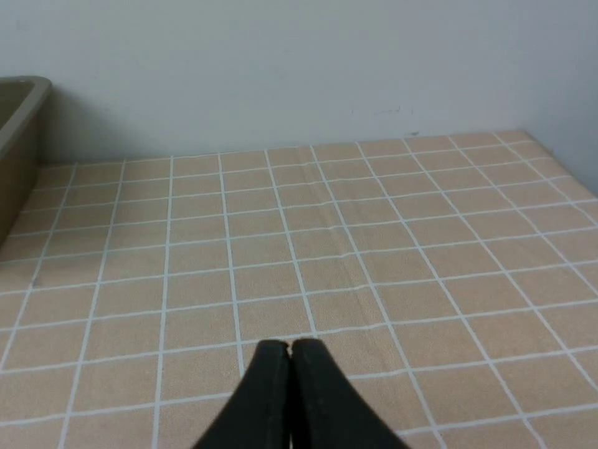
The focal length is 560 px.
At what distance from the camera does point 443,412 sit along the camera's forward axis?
300 mm

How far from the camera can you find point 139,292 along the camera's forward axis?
0.389 metres

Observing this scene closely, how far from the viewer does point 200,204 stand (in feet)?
1.610

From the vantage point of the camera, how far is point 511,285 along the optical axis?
0.389 m

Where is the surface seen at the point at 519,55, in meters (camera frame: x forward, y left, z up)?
(0.568, -0.214, 0.165)

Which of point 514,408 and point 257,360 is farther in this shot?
point 514,408

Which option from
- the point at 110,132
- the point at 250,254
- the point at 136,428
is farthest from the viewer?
the point at 110,132

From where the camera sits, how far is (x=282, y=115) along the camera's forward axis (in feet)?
1.877

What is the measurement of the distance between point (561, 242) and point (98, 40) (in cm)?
42.8

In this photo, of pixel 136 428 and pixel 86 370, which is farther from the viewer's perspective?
pixel 86 370

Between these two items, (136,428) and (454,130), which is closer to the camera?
(136,428)

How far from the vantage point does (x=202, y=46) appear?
528mm

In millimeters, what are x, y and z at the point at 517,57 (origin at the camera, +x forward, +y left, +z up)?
(569, -213, 163)

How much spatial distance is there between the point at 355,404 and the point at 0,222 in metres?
0.418

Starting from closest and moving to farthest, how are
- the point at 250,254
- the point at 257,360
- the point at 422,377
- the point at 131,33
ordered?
the point at 257,360
the point at 422,377
the point at 250,254
the point at 131,33

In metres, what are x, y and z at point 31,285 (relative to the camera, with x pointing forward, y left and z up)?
(0.398, 0.192, -0.044)

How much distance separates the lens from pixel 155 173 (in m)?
0.546

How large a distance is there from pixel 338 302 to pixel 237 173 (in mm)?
211

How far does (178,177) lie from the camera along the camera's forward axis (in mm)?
537

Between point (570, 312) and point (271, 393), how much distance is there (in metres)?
0.326

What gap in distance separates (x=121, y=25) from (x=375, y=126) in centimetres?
26.5

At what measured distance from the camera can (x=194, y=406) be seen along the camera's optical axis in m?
0.305

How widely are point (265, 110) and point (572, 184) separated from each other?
28.8 centimetres
